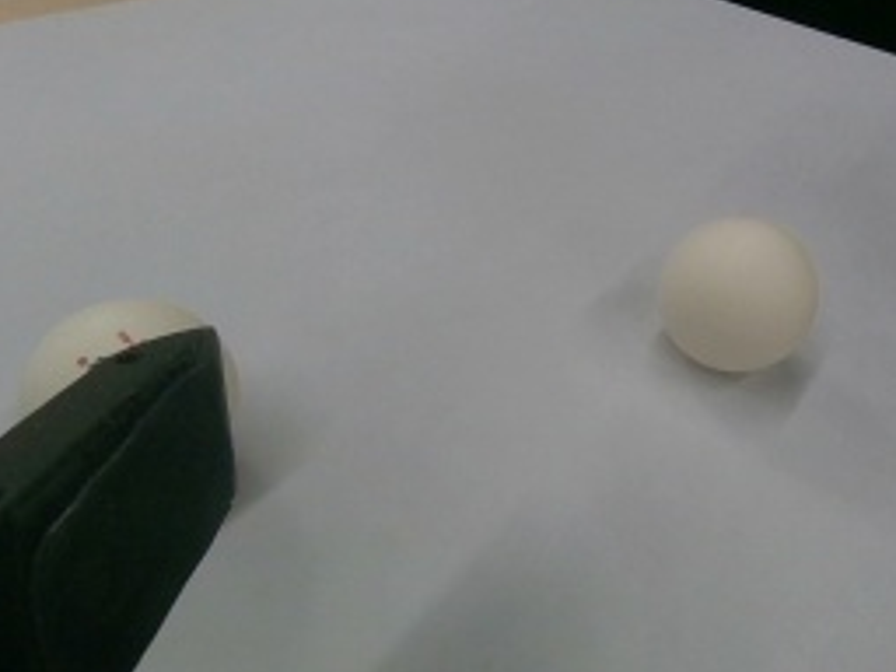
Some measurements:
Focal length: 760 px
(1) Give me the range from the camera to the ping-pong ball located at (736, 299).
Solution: 18.1cm.
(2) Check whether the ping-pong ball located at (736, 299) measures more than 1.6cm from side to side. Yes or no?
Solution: Yes.
